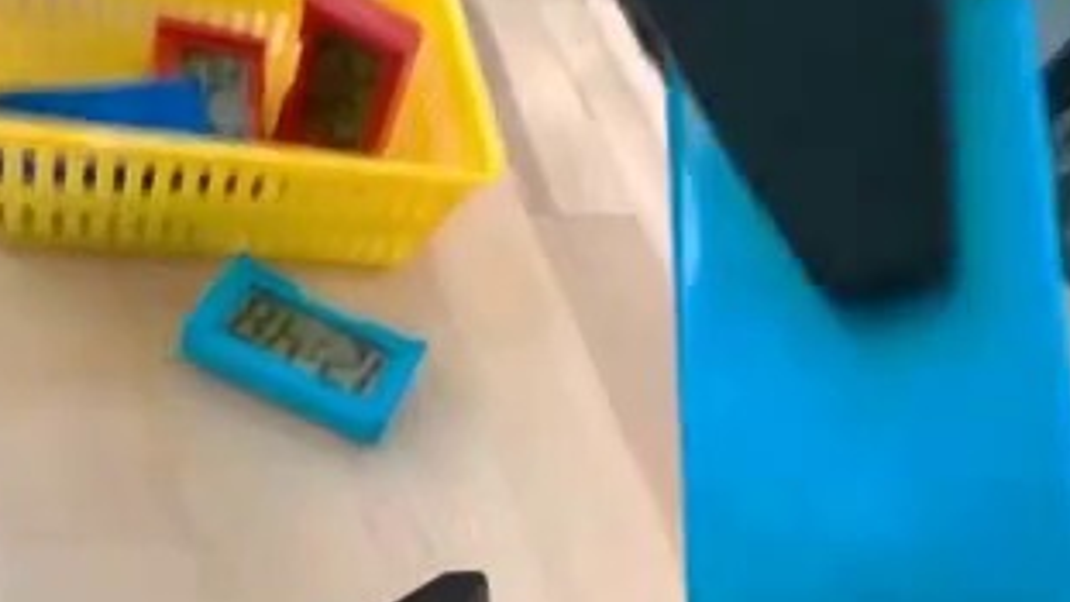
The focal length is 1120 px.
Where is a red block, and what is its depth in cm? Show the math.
Position in the image: (349, 67)
Edge pixels: (301, 60), (405, 82)
Span in the image = sqrt((405 - 301)^2 + (82 - 60)^2) = 106 px
True span ≈ 3.3 cm
Depth = focal length * true span / span in the image = 1120 * 3.3 / 106 = 34.9 cm
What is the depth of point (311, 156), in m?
0.309
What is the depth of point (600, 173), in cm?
44.6
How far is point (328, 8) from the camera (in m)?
0.336
